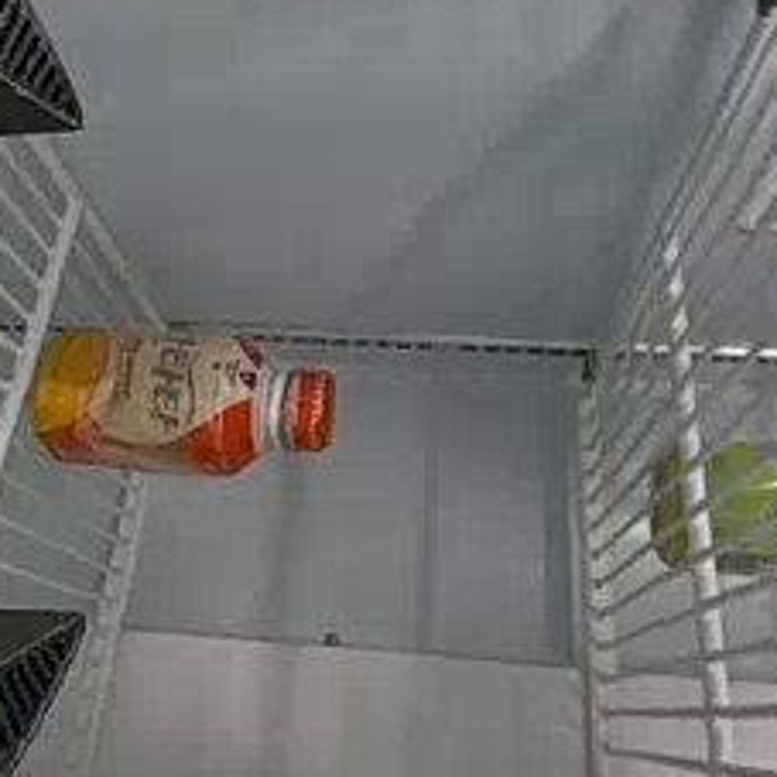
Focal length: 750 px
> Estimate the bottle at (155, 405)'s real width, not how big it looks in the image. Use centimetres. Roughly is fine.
6 cm
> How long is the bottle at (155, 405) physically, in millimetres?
128 mm
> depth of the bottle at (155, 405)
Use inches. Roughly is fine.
12 in
